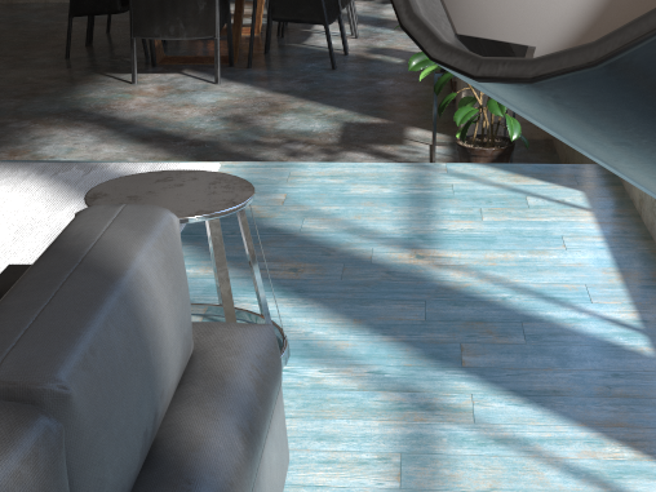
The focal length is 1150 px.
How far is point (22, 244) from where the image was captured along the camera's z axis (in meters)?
4.09

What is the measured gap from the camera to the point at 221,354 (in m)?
2.29

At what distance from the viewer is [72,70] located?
9638 millimetres

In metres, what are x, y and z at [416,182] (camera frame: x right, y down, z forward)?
(0.37, -0.26, 4.79)

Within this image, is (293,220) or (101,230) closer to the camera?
(101,230)

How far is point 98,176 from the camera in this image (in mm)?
4921

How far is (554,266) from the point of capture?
3842 millimetres

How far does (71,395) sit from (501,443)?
143 centimetres

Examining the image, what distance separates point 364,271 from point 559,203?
1.07 meters

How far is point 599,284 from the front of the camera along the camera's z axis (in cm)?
368

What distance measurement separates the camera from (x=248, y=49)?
34.2 feet

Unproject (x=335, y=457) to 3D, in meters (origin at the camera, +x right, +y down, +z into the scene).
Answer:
(0.02, 0.50, 2.66)

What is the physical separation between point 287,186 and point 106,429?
10.4ft

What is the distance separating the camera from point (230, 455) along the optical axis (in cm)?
198

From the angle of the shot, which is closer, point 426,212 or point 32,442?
point 32,442

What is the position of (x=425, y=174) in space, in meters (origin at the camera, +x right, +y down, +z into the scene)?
(0.41, -0.30, 4.90)

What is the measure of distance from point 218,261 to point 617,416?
107cm

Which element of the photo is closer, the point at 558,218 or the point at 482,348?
the point at 482,348

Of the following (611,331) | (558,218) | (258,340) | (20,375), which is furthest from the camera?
(558,218)

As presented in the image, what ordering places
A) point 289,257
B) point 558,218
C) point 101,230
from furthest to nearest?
point 558,218, point 289,257, point 101,230

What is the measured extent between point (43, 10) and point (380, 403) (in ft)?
36.1

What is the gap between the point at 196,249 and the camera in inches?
159

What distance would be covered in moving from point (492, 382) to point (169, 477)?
136cm
